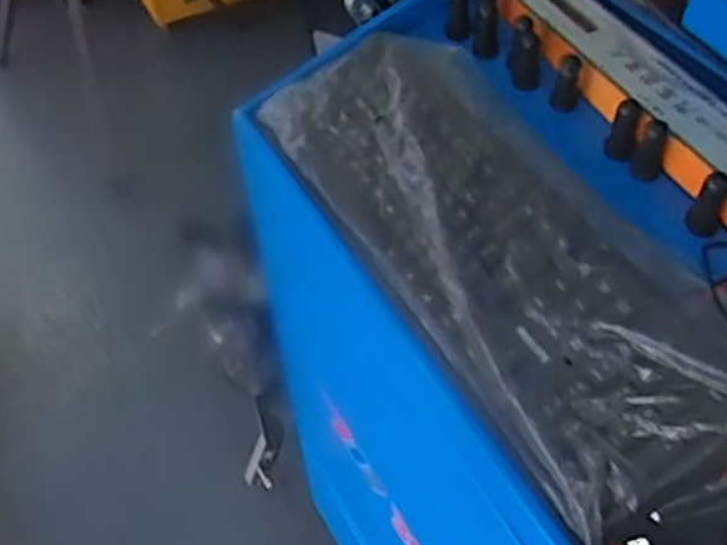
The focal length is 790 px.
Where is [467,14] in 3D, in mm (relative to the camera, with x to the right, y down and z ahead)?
(90, -225, 678)

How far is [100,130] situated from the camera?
2159 millimetres

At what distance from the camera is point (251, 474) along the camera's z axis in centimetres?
129.8

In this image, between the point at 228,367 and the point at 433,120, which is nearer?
the point at 433,120

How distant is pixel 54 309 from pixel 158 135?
626mm

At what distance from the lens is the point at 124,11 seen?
2249 millimetres

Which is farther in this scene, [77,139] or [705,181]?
[77,139]

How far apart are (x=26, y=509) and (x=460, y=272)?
1180 millimetres

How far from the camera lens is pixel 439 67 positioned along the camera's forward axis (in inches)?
26.10

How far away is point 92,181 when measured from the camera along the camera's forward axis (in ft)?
6.852

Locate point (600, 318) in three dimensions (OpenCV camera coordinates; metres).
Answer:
(0.150, 0.029, 0.507)

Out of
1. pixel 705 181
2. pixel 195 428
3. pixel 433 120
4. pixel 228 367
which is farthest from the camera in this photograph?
pixel 195 428

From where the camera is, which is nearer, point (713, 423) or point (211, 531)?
point (713, 423)

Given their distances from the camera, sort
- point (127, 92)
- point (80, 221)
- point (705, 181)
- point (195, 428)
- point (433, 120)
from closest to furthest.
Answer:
1. point (705, 181)
2. point (433, 120)
3. point (195, 428)
4. point (80, 221)
5. point (127, 92)

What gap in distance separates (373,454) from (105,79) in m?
1.755

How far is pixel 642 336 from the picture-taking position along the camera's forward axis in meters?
0.490

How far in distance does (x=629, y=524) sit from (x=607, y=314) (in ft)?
0.413

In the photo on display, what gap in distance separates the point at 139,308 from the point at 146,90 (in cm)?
78.3

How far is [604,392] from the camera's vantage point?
0.487 metres

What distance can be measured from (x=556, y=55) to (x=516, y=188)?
14.7cm

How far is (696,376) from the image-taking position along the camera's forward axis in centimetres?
47.5

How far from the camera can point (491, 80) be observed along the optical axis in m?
0.666

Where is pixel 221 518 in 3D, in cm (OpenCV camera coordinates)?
(-24.8, 42.5, 140.0)
